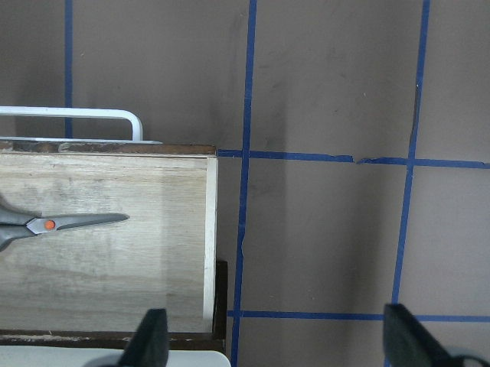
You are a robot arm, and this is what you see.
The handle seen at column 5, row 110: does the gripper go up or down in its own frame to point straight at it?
Up.
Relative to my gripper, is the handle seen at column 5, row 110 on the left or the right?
Left.
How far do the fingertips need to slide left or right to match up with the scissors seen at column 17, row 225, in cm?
Left: 25.8 centimeters.
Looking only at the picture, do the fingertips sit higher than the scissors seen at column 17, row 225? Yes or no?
No.
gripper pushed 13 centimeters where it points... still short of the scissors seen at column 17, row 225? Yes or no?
Yes.
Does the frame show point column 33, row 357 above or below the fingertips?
Below.
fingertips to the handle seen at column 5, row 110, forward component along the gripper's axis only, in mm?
191 millimeters.
